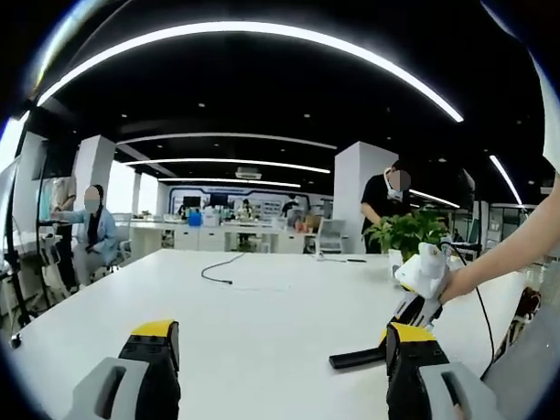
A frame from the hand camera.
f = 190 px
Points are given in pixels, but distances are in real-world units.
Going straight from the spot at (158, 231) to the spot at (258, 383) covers 3.827 m.
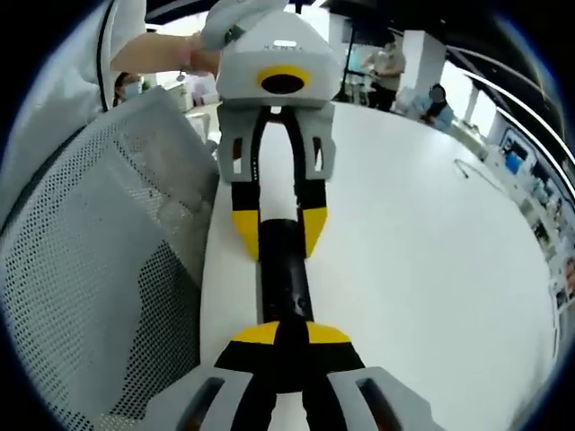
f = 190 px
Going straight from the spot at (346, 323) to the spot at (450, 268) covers 0.163 m.
